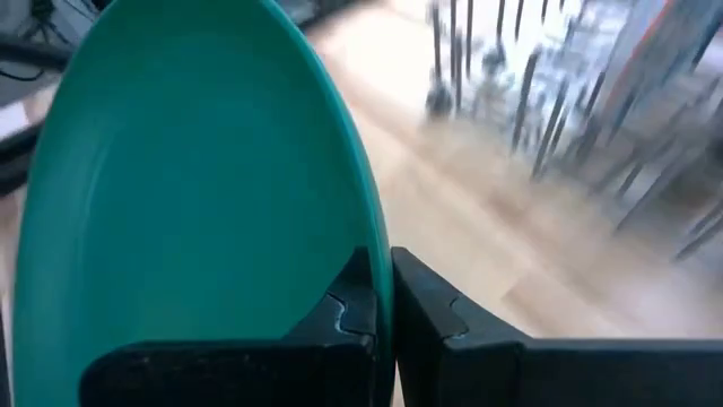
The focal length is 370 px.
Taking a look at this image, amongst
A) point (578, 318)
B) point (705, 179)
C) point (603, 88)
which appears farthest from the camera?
point (603, 88)

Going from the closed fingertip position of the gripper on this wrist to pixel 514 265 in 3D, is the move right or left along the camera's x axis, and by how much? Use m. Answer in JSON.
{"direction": "right", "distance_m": 0.102}

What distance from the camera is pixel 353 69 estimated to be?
43.6cm

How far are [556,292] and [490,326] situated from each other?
0.732ft

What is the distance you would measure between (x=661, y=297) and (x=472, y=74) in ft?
0.88

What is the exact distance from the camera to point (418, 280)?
8.1cm

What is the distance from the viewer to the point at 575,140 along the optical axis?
0.32 m

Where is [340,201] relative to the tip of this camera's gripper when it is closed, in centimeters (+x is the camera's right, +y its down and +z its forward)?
(-1.7, -1.8, 1.0)

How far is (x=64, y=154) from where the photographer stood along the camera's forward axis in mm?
178

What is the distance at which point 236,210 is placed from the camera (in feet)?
0.48

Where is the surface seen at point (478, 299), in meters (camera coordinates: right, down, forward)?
(0.083, 0.069, 0.257)

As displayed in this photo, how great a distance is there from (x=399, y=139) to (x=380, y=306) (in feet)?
0.97

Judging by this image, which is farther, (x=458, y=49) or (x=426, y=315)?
(x=458, y=49)

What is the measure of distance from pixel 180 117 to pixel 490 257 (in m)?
0.22

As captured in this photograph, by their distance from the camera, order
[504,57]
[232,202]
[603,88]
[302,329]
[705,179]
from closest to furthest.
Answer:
[302,329]
[232,202]
[705,179]
[603,88]
[504,57]

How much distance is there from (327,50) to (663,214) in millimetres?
388

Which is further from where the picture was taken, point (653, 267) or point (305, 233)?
point (653, 267)

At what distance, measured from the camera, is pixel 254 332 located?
135 millimetres

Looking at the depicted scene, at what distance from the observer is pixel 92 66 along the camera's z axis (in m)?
0.17

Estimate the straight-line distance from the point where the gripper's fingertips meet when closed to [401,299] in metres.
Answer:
0.03

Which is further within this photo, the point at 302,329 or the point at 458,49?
the point at 458,49

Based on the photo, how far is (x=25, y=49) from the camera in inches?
14.96

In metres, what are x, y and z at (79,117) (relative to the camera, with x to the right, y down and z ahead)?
(-0.135, -0.040, 0.176)

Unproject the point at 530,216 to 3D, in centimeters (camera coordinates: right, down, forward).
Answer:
(13.4, 1.2, 28.8)

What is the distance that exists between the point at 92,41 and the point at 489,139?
11.76 inches

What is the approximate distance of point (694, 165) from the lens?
0.938 ft

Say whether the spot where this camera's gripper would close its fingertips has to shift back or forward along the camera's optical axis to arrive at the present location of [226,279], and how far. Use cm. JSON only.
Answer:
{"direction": "forward", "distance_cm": 3.9}
